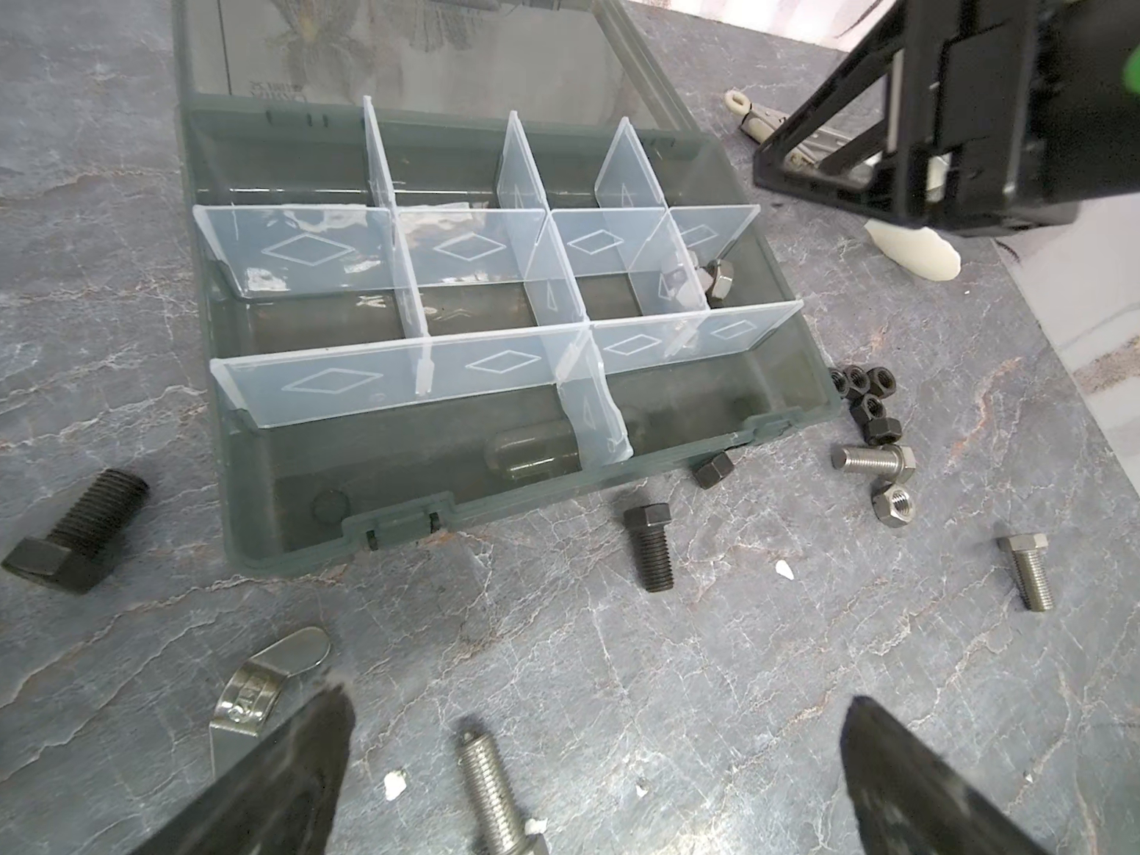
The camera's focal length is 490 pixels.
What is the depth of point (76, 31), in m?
0.255
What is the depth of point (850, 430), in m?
0.349
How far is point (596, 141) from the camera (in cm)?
30.0
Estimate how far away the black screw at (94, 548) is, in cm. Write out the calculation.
Real span ≈ 2.5 cm
Opposite edges: (65, 514), (111, 568)
Span in pixels = √((111 - 65)² + (568 - 514)²) = 71 px
Distance from the camera = focal length · real span / span in pixels = 490 · 2.5 / 71 = 17.3 cm
